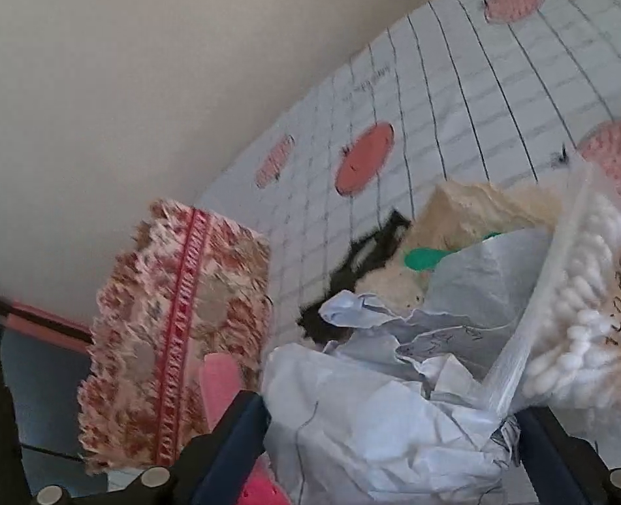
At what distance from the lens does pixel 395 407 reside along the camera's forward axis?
0.288ft

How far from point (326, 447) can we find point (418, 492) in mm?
25

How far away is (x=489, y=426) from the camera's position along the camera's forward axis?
0.083 m

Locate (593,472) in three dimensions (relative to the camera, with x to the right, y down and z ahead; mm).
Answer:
(55, 44, 56)

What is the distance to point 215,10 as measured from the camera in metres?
0.445

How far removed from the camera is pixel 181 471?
72 millimetres

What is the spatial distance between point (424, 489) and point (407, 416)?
0.019 metres

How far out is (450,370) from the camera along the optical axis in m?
0.095

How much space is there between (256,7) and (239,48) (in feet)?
0.222

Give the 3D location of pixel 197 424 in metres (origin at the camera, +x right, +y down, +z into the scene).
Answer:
(-0.097, 0.137, 0.298)

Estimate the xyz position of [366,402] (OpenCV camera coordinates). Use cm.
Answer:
(1.3, 3.5, 8.9)

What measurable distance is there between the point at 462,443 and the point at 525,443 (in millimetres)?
19

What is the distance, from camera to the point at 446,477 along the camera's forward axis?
0.258 ft

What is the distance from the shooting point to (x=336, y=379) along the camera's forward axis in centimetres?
9.8

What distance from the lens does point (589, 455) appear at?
0.061 meters

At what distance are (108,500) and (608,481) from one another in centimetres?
10.0

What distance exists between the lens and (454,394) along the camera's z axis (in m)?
0.091
